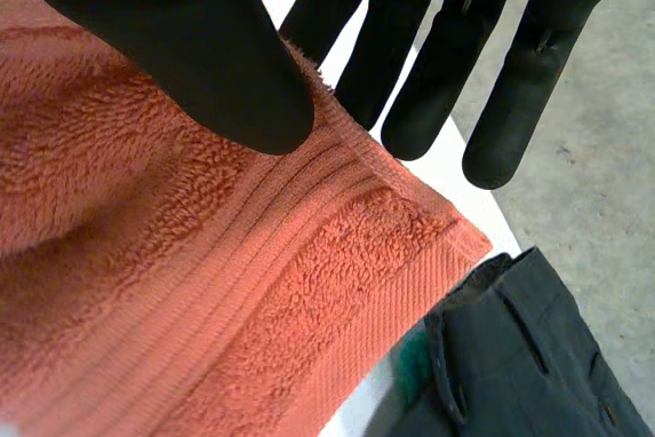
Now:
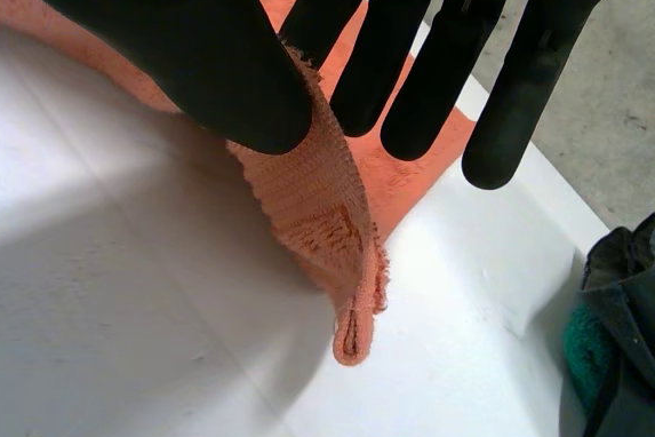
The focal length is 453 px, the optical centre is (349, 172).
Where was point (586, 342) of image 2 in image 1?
[418, 355]
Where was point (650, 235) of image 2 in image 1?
[509, 269]
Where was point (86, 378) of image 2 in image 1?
out of view
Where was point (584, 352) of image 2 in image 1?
[414, 363]
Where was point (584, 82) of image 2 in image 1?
hidden
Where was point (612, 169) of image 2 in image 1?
[536, 194]
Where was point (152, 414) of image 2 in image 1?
out of view
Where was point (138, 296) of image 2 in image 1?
out of view
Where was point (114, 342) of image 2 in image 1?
out of view
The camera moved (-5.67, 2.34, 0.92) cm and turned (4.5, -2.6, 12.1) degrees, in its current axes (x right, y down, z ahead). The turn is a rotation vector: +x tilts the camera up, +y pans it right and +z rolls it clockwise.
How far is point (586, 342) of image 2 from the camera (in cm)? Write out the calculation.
Same point in image 1: (418, 355)
Lens distortion: small
Without the rotation = (418, 355) rotated by (-4.5, 2.6, -12.1) degrees = (484, 378)
Disparity in x = 484 - 586 = -102 px
Pixels from centre = 484 - 349 = 135 px
Depth = (focal length × move right - pixels from centre × move ahead) / disparity = (453 × (-5.67) - 135 × 0.92) / (-102) = (-2568.51 - 124.2) / (-102) = -2692.71 / (-102) = 26.4 cm
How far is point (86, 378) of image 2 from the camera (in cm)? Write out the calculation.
Same point in image 1: out of view, so can't triangulate
Estimated depth ≈ 11.7 cm
